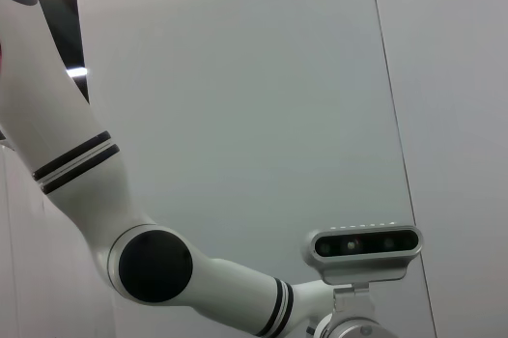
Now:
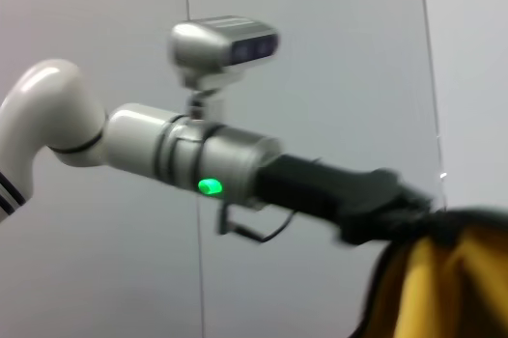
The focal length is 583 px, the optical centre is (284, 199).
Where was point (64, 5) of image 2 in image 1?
out of view
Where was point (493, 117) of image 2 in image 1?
out of view
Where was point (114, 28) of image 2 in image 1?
out of view
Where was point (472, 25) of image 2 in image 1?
out of view
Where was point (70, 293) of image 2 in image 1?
[288, 263]
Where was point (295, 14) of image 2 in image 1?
out of view
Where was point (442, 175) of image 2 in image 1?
out of view
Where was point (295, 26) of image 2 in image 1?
out of view
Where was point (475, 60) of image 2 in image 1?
out of view
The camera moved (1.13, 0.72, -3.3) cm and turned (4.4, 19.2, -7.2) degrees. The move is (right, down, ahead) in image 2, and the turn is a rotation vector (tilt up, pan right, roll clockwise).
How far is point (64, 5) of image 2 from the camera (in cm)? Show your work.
In image 1: out of view, so can't triangulate
Depth by eye: about 76.7 cm
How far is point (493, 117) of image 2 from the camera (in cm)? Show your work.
In image 1: out of view, so can't triangulate
Depth by eye: about 82.4 cm
